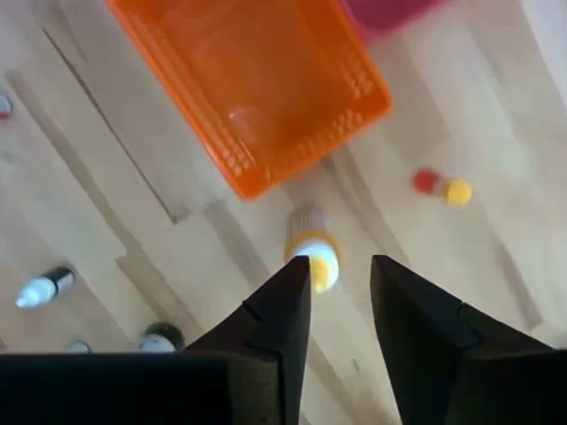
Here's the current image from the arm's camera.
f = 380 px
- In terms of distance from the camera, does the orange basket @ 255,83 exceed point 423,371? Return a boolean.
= true
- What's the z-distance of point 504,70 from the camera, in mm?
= 274
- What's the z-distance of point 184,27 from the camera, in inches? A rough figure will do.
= 11
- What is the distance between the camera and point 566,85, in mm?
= 274
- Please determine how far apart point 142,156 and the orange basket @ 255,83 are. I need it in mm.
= 102
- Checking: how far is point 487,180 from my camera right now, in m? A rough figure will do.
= 0.29
